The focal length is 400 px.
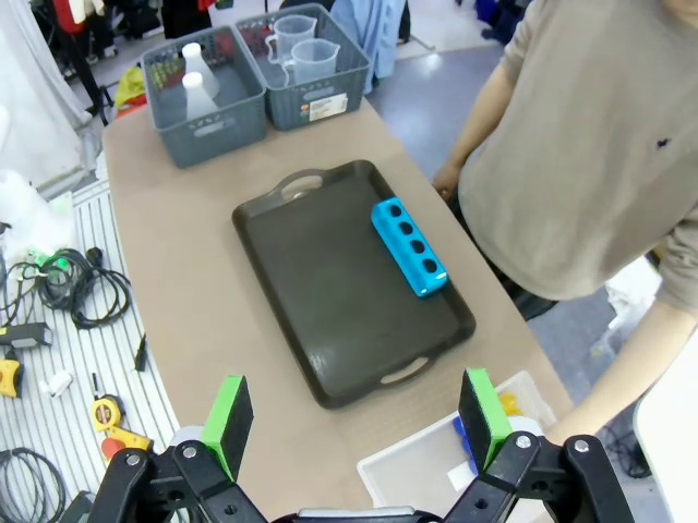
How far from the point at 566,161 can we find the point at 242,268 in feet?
1.786

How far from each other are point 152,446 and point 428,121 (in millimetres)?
2000

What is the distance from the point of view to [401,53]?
231.1 cm

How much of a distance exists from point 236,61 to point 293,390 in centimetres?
74.3

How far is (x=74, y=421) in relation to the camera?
0.641 m

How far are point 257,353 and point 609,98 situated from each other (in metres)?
0.623

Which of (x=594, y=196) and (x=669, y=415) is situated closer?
(x=594, y=196)

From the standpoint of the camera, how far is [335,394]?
22.92 inches

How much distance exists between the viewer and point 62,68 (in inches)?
83.39

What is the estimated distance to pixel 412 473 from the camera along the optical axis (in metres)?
0.542

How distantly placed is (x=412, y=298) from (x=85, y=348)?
686 millimetres

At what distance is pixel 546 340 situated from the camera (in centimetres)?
156.1

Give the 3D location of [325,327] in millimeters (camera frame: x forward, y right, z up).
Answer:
(626, -39, -93)

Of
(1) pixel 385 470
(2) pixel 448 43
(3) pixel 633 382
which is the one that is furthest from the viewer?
(2) pixel 448 43

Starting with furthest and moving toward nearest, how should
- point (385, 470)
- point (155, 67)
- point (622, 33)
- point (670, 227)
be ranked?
1. point (155, 67)
2. point (385, 470)
3. point (670, 227)
4. point (622, 33)

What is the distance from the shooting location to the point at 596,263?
559mm

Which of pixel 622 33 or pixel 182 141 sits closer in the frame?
pixel 622 33

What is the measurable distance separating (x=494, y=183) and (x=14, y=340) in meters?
1.051

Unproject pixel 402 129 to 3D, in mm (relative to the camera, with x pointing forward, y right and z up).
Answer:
(2007, 283, 745)

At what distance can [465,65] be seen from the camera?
7.665 ft

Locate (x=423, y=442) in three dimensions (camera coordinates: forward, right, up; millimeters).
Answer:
(563, 114, -268)

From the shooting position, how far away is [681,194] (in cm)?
35.5

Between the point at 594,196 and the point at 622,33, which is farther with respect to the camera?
the point at 594,196
